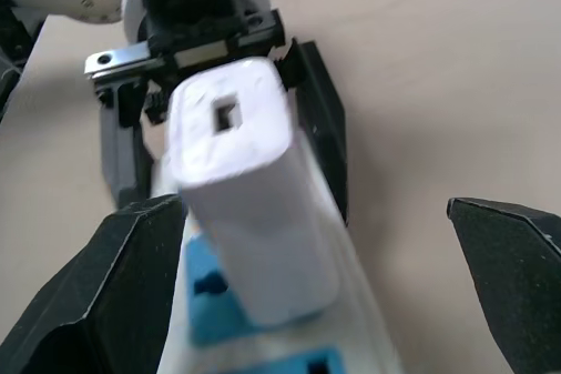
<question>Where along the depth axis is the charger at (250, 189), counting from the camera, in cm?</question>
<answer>around 9.4 cm</answer>
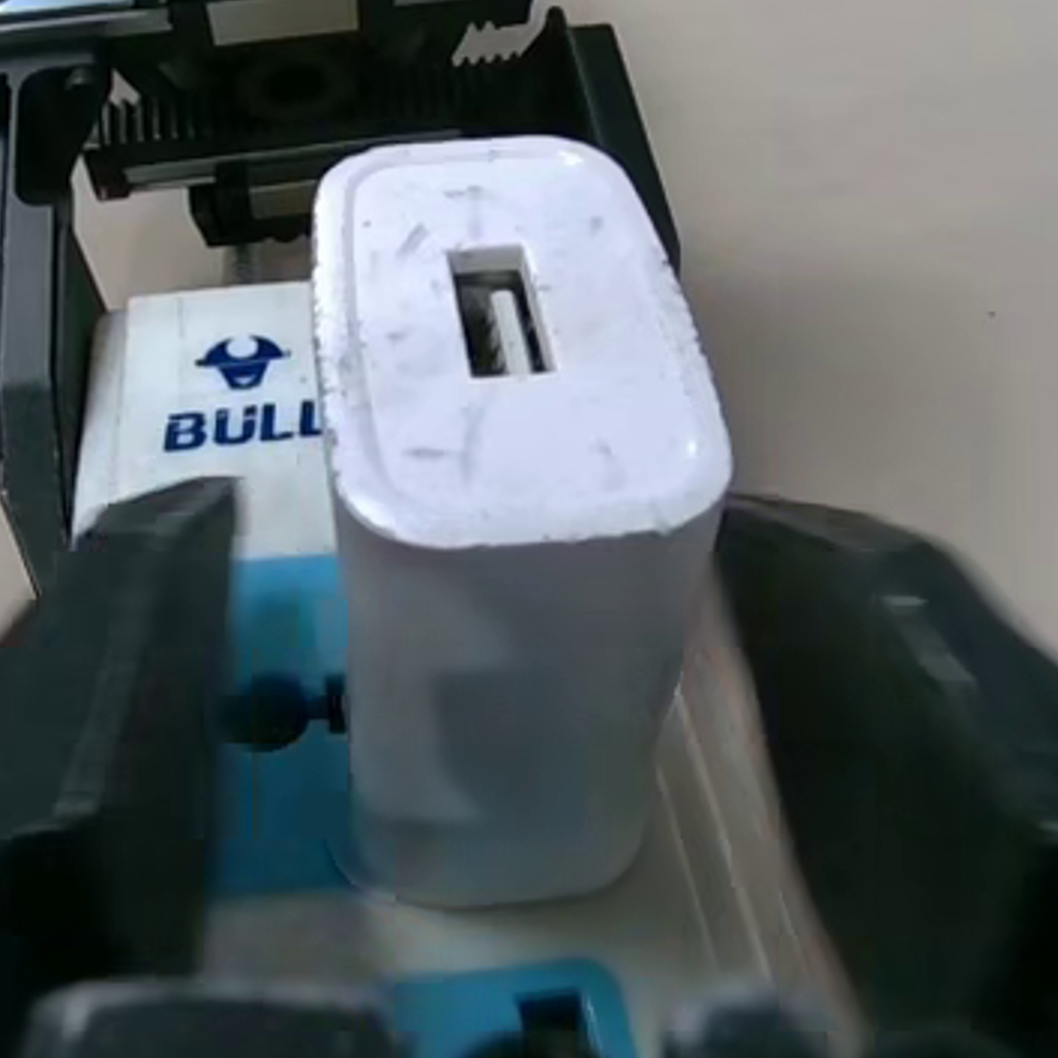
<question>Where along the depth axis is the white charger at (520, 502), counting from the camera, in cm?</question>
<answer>around 8.1 cm</answer>
